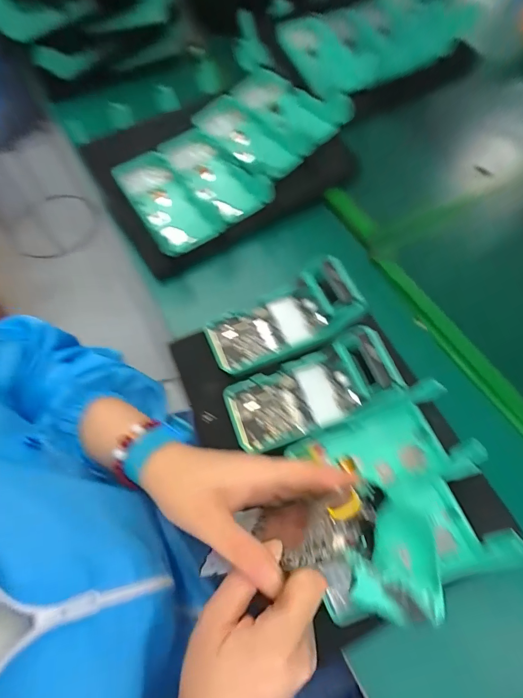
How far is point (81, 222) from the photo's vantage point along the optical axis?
4.405ft

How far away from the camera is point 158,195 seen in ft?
1.701

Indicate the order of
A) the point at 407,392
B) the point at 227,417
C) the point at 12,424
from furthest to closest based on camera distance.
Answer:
the point at 227,417
the point at 407,392
the point at 12,424

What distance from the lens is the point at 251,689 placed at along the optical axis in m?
0.210

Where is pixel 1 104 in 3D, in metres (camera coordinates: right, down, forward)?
(-0.581, -0.546, 0.813)

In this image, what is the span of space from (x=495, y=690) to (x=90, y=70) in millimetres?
1035

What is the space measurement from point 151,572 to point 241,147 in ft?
1.781

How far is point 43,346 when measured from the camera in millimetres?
365

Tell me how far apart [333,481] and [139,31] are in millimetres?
759

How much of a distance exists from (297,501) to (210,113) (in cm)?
56.2

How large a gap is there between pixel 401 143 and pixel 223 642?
0.764m

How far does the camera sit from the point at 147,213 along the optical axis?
1.628 ft

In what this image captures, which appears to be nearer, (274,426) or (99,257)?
(274,426)

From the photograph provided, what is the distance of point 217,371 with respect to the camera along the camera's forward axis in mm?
413

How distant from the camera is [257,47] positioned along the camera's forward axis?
59.3 cm

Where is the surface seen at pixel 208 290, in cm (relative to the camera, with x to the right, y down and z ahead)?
(-20.9, -23.2, 143.8)

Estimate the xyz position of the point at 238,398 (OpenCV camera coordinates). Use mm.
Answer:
(-25, 54, 398)

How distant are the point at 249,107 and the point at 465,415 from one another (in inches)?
21.89

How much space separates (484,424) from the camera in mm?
491

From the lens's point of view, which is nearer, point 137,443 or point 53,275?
point 137,443

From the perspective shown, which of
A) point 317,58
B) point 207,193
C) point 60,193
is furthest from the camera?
point 60,193

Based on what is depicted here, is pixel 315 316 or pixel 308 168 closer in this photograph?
pixel 315 316

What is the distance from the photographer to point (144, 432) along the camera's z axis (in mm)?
297
